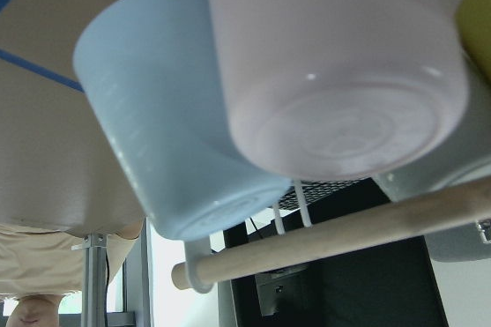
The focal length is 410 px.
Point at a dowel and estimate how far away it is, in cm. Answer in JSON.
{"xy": [462, 204], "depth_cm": 13.4}
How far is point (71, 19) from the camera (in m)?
0.274
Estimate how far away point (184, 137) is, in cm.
13.3
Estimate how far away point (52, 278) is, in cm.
130.3
